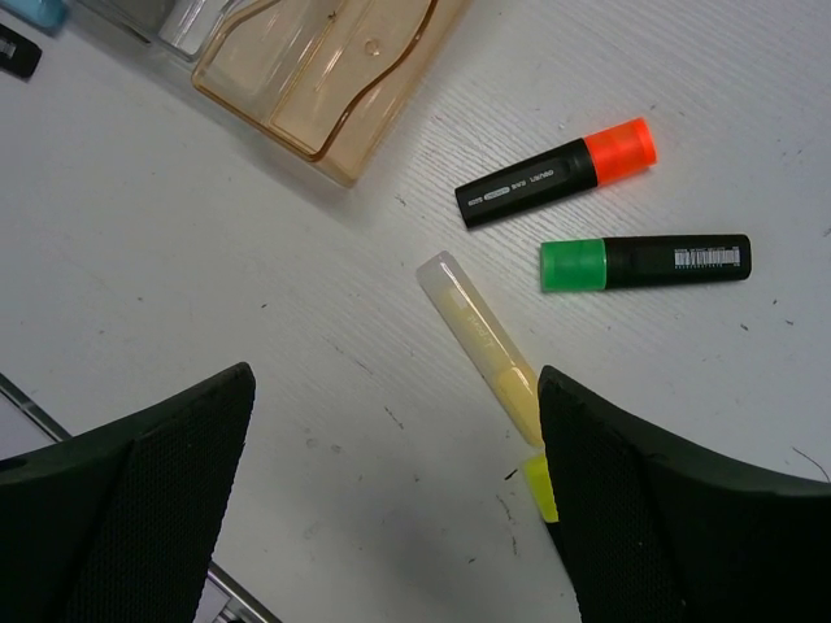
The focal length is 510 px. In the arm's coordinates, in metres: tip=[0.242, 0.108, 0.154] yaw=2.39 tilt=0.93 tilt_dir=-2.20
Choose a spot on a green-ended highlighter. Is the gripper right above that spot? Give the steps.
Green-ended highlighter: pixel (653, 260)
Going straight down, the gripper lands at: (443, 356)
Offset right in the picture ≈ 0.109 m
Offset up in the picture ≈ 0.051 m
Picture right, in the arm's axes = (cos(yaw), sin(yaw)) = (cos(2.39), sin(2.39)) = (-0.731, 0.683)
Picture up, in the arm's axes = (-sin(yaw), cos(yaw)) = (-0.683, -0.731)
Move = offset right × picture right + offset up × picture up = 0.109 × (-0.731, 0.683) + 0.051 × (-0.683, -0.731) = (-0.115, 0.037) m
Target = tip + move = (0.242, 0.108) + (-0.115, 0.037) = (0.127, 0.145) m
Length of the move = √((-0.115)² + 0.037²) = 0.121 m
Lined up (within 0.02 m)? 0.121 ≥ 0.02, so no
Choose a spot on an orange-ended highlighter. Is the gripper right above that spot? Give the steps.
Orange-ended highlighter: pixel (592, 161)
Going straight down, the gripper lands at: (443, 356)
Offset right in the picture ≈ 0.078 m
Offset up in the picture ≈ 0.103 m
Picture right, in the arm's axes = (cos(yaw), sin(yaw)) = (cos(2.39), sin(2.39)) = (-0.731, 0.683)
Picture up, in the arm's axes = (-sin(yaw), cos(yaw)) = (-0.683, -0.731)
Move = offset right × picture right + offset up × picture up = 0.078 × (-0.731, 0.683) + 0.103 × (-0.683, -0.731) = (-0.127, -0.022) m
Target = tip + move = (0.242, 0.108) + (-0.127, -0.022) = (0.115, 0.086) m
Length of the move = √((-0.127)² + (-0.022)²) = 0.129 m
Lined up (within 0.02 m)? 0.129 ≥ 0.02, so no
